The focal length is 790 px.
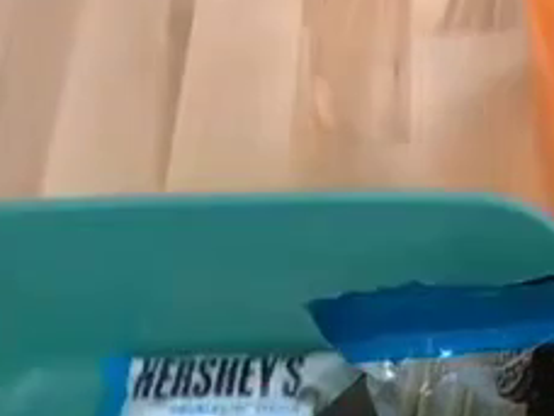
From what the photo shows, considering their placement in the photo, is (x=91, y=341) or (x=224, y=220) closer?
(x=224, y=220)

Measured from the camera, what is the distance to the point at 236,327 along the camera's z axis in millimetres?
231

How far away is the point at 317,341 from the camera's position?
232mm

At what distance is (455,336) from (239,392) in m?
0.161

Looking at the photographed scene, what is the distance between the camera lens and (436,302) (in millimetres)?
77

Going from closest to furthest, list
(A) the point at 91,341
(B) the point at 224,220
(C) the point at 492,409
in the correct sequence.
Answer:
(C) the point at 492,409, (B) the point at 224,220, (A) the point at 91,341

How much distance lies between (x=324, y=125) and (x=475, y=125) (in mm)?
54

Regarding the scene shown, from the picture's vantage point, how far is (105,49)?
332mm

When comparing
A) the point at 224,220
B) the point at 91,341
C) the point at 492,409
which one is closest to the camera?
the point at 492,409

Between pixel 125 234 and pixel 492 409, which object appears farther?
pixel 125 234

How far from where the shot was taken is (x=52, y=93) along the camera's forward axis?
32.7cm

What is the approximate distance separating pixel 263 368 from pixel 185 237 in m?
0.054

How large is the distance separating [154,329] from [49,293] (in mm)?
30

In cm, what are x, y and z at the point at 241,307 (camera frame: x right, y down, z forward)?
(-0.9, 2.8, 22.2)

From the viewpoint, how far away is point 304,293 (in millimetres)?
212

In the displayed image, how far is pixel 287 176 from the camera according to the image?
0.284m

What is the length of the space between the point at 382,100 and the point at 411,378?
0.221m

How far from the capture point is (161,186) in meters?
0.294

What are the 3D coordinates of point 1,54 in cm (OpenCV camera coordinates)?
(-10.5, -5.9, 34.3)

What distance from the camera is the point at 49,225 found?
0.204 meters

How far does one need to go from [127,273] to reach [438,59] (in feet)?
0.473

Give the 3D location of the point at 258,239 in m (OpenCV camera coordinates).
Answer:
(-0.003, 0.008, 0.197)
